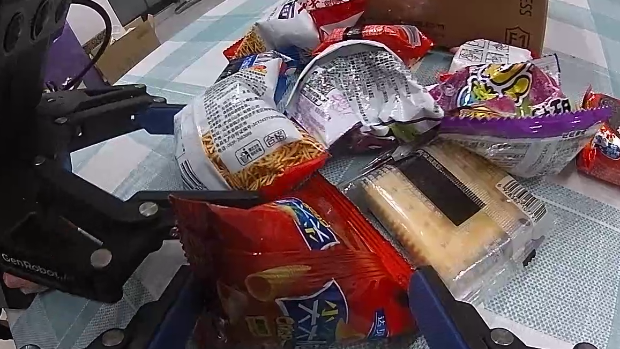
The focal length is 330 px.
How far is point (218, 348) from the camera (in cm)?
11.1
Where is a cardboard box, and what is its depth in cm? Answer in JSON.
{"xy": [137, 43], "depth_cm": 124.2}
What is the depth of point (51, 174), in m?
0.095
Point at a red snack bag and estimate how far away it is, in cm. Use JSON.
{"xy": [405, 41], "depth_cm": 17.5}
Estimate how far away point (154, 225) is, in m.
0.105
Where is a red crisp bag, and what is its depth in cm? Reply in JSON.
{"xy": [298, 270], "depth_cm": 10.1}
